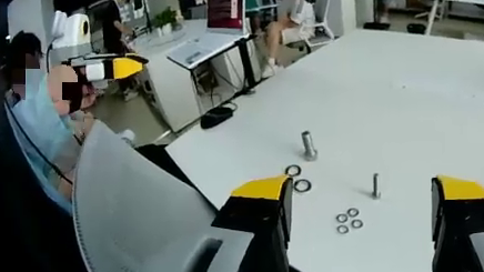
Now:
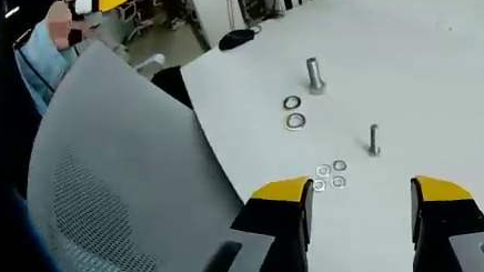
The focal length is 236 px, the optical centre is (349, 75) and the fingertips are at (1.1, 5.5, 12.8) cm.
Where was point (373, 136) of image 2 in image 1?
[375, 182]
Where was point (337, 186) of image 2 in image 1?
[356, 227]
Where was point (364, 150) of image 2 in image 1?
[368, 196]
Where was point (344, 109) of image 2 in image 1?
[341, 167]
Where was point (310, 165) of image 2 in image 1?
[330, 217]
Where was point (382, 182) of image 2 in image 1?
[390, 218]
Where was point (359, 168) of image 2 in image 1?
[368, 211]
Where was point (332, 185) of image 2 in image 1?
[352, 228]
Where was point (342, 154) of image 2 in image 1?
[352, 203]
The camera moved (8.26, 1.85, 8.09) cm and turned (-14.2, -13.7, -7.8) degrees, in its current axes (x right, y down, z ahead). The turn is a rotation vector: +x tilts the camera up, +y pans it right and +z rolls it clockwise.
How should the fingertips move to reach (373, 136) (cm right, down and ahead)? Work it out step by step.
Same point in image 1: (375, 182)
Lens distortion: small
With the camera's turn undone = (375, 182) rotated by (14.2, 13.7, 7.8) degrees = (420, 127)
Disparity in x = 420 - 373 = 47 px
Pixels from centre = 420 - 349 = 71 px
Depth = (focal length * move right - pixels from centre * move ahead) / disparity = (236 * 8.26 - 71 * 8.09) / 47 = (1949.36 - 574.39) / 47 = 1374.97 / 47 = 29.3 cm
Right of the camera = (x - centre x) * depth / focal length = (373 - 349) * 29.3 / 236 = 3.0 cm
Down from the camera = (y - centre y) * depth / focal length = (136 - 75) * 29.3 / 236 = 7.6 cm
From the fingertips = (right, down, depth) - fingertips = (3.0, 7.6, 29.3) - (1.1, 5.5, 12.8) = (1.9, 2.1, 16.5) cm
Between the fingers? no
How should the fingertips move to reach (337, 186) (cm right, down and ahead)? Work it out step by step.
Same point in image 1: (356, 227)
Lens distortion: large, but it has little effect on this depth
With the camera's turn undone = (356, 227) rotated by (14.2, 13.7, 7.8) degrees = (394, 160)
Disparity in x = 394 - 337 = 57 px
Pixels from centre = 394 - 349 = 45 px
Depth = (focal length * move right - pixels from centre * move ahead) / disparity = (236 * 8.26 - 45 * 8.09) / 57 = (1949.36 - 364.05) / 57 = 1585.31 / 57 = 27.8 cm
Right of the camera: about -1.6 cm
Down from the camera: about 14.1 cm
From the fingertips = (right, down, depth) - fingertips = (-1.6, 14.1, 27.8) - (1.1, 5.5, 12.8) = (-2.7, 8.6, 15.0) cm
Between the fingers? no
